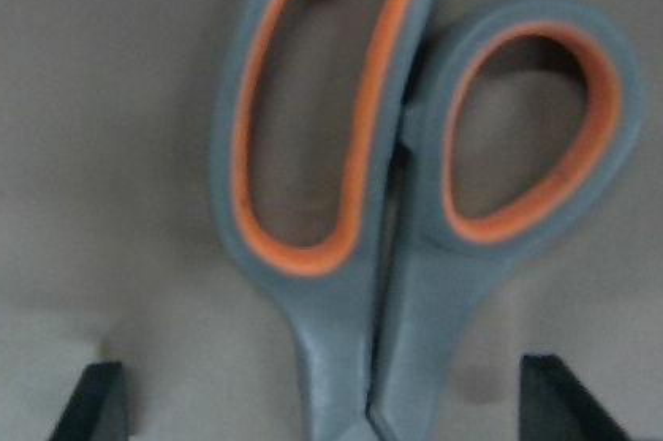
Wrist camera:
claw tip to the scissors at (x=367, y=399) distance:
1.9 centimetres.
